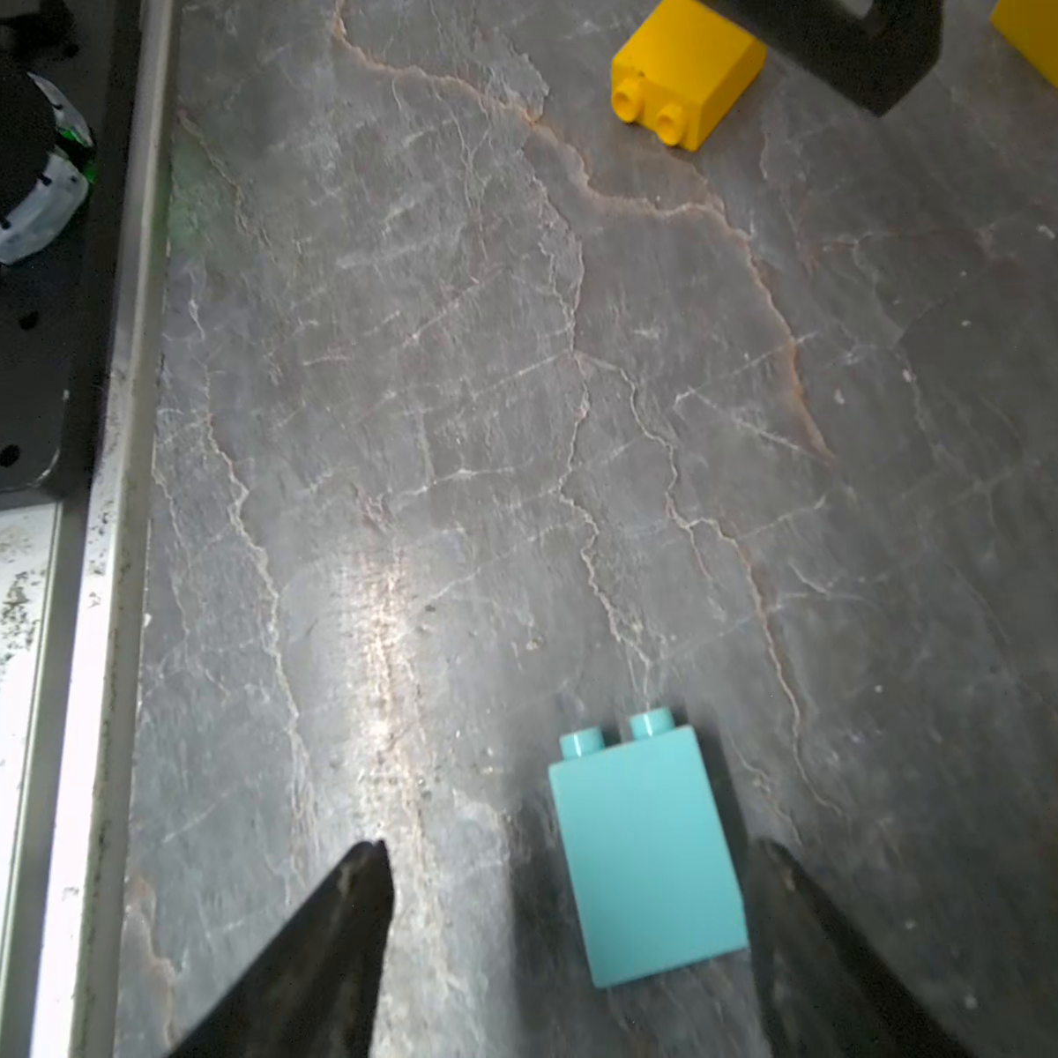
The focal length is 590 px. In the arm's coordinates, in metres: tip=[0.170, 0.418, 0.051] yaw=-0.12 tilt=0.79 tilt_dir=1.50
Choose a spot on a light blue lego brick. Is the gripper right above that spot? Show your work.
Light blue lego brick: pixel (655, 887)
Where the gripper would land: (584, 843)
Gap right in the image ≈ 0.014 m
Gap up in the image ≈ -0.007 m
Image right, in the arm's axes = (cos(yaw), sin(yaw)) = (cos(-0.12), sin(-0.12)) = (0.993, -0.120)
Image up, in the arm's axes = (-sin(yaw), cos(yaw)) = (0.120, 0.993)
Move = gap right * image right + gap up * image up = 0.014 * (0.993, -0.120) + (-0.007) * (0.120, 0.993) = (0.013, -0.009) m
Goal = tip + move = (0.170, 0.418) + (0.013, -0.009) = (0.183, 0.409) m
Distance to move = sqrt(0.013^2 + (-0.009)^2) = 0.016 m
Lined up (within 0.02 m)? 0.016 < 0.02, so yes
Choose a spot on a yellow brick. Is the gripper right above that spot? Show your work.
Yellow brick: pixel (690, 60)
Where the gripper would land: (584, 843)
Gap right in the image ≈ 0.031 m
Gap up in the image ≈ 0.192 m
Image right, in the arm's axes = (cos(yaw), sin(yaw)) = (cos(-0.12), sin(-0.12)) = (0.993, -0.120)
Image up, in the arm's axes = (-sin(yaw), cos(yaw)) = (0.120, 0.993)
Move = gap right * image right + gap up * image up = 0.031 * (0.993, -0.120) + 0.192 * (0.120, 0.993) = (0.054, 0.187) m
Goal = tip + move = (0.170, 0.418) + (0.054, 0.187) = (0.224, 0.605) m
Distance to move = sqrt(0.054^2 + 0.187^2) = 0.195 m
Lined up (within 0.02 m)? 0.195 >= 0.02, so no
